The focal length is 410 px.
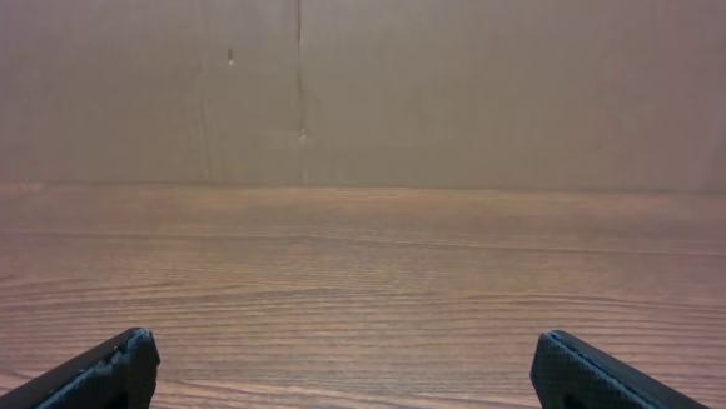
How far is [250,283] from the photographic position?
1.370 feet

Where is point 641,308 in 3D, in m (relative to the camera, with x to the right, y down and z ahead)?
(0.261, 0.098, 0.391)

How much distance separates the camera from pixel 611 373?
7.2 centimetres

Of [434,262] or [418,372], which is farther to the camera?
[434,262]

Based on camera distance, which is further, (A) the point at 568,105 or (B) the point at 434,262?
(A) the point at 568,105

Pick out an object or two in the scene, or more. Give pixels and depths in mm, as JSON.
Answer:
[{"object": "brown wall", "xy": [348, 79], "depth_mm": 582}]

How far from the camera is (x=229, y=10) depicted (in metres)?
0.55

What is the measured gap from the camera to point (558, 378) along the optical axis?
87 mm

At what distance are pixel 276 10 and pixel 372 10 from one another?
132 mm

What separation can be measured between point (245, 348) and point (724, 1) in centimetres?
70.8

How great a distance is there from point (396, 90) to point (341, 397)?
1.401 ft

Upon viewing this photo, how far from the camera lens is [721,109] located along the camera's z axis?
0.59 m

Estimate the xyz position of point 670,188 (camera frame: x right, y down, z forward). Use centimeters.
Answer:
(47.0, -2.5, 63.9)

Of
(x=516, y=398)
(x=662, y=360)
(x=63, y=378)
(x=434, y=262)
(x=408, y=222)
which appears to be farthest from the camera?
(x=408, y=222)

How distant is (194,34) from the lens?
1.836 ft

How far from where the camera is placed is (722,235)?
1.688 ft

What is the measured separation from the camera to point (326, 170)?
63.8cm

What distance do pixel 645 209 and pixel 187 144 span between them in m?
0.68
